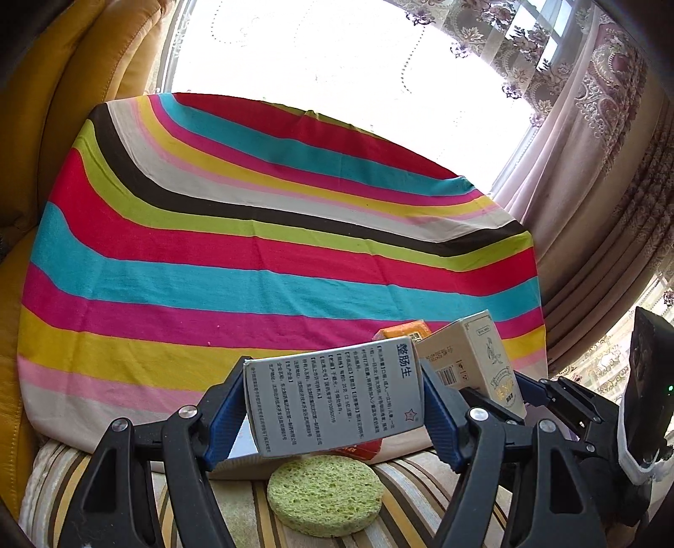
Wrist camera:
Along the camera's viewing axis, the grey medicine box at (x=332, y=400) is 0.090 metres out.
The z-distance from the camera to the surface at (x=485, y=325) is 0.163 metres.
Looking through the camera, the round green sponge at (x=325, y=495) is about 0.128 metres away.
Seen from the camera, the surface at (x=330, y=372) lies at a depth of 0.092 metres.
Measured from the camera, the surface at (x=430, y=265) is 0.477 metres away.
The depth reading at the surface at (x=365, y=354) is 0.095 metres.
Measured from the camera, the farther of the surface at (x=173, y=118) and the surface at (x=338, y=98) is the surface at (x=338, y=98).
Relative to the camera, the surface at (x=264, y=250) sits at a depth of 0.336 metres.
